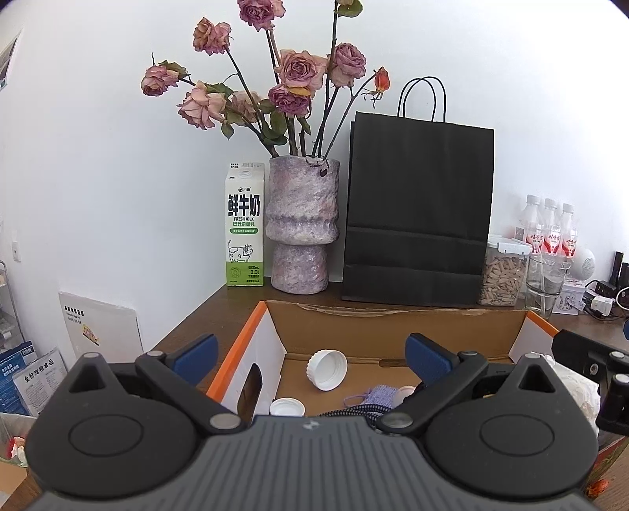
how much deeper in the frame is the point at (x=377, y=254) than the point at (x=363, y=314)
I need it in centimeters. around 18.2 cm
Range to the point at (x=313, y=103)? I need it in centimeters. around 49.6 cm
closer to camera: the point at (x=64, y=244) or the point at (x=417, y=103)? the point at (x=417, y=103)
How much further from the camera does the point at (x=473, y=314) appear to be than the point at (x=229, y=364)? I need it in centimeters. around 10.5 cm
